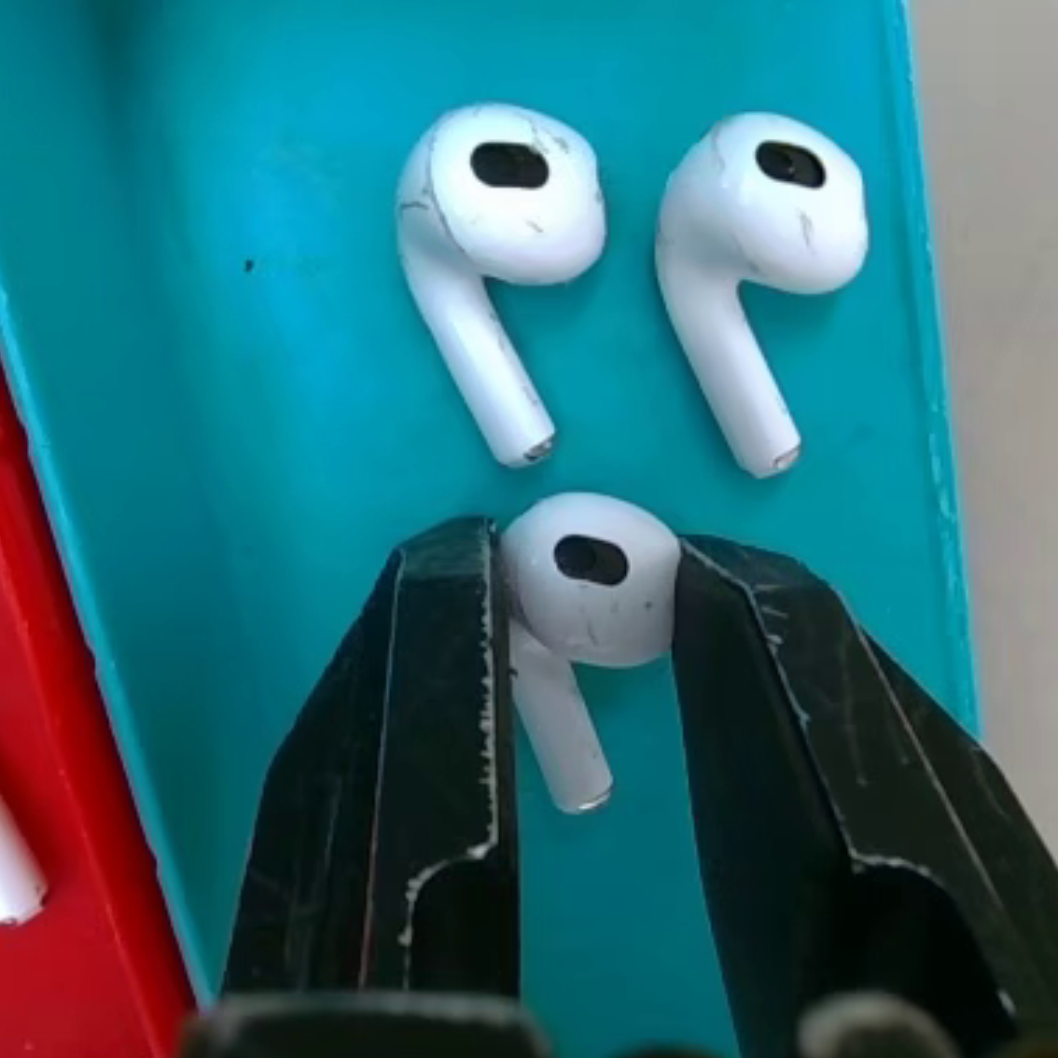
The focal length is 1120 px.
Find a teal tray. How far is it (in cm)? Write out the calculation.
Pixel: (188, 40)
Edge pixels: (22, 414), (917, 145)
Size in the image = √((917 − 22)² + (414 − 145)²) = 935 px
Actual size ≈ 8.3 cm
Depth = focal length × actual size / size in the image = 1120 × 8.3 / 935 = 9.9 cm
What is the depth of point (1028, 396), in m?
0.11
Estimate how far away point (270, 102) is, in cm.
10.6
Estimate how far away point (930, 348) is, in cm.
10.6
